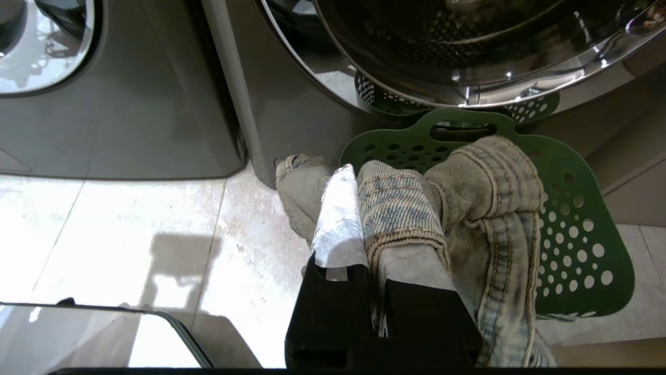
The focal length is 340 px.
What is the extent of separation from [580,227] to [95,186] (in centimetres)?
97.2

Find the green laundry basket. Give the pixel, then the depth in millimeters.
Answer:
[588,250], 505 millimeters

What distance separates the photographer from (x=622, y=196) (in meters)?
0.664

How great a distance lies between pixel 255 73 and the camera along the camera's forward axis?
0.461 meters

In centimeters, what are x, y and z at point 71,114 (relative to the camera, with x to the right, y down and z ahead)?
(-44.8, -12.8, 56.5)

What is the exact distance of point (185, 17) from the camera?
0.448m

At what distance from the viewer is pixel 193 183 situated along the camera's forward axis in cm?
78.7

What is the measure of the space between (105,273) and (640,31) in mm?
923

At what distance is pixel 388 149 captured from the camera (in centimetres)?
52.4

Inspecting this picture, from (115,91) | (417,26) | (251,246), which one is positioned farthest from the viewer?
(251,246)

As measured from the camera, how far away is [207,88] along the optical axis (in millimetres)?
558

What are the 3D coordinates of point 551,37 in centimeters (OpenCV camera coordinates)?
(25.1, -17.6, 38.3)

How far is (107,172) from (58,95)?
9.70 inches

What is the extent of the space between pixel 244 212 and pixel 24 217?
48.0cm

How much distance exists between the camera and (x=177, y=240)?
0.718 m

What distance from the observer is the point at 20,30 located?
411mm

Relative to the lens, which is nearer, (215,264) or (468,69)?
(468,69)

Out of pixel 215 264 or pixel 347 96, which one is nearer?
pixel 347 96
